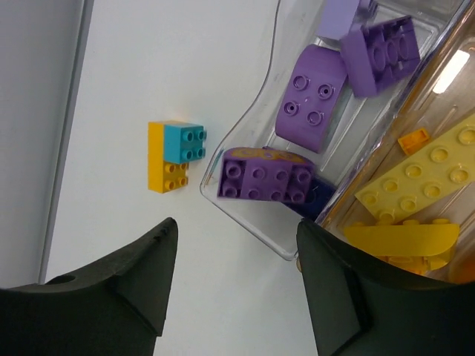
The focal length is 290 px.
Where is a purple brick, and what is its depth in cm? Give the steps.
Pixel: (254, 173)
Endpoints: (222, 171), (311, 178)
Apparent size = √((311 − 222)² + (178 − 171)²) = 89 px
True size ≈ 5.8 cm
Depth = focal length × true size / apparent size = 290 × 5.8 / 89 = 18.9 cm
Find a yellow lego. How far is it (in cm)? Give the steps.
Pixel: (441, 167)
Endpoints: (414, 154), (442, 196)
Apparent size = √((442 − 414)² + (196 − 154)²) = 50 px
True size ≈ 2.9 cm
Depth = focal length × true size / apparent size = 290 × 2.9 / 50 = 16.8 cm
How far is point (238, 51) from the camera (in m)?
0.23
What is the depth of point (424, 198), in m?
0.17
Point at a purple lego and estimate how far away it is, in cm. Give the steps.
Pixel: (380, 53)
Endpoints: (374, 25), (387, 87)
Apparent size = √((387 − 374)² + (87 − 25)²) = 63 px
True size ≈ 3.3 cm
Depth = focal length × true size / apparent size = 290 × 3.3 / 63 = 15.2 cm
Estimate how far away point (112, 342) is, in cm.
7.2
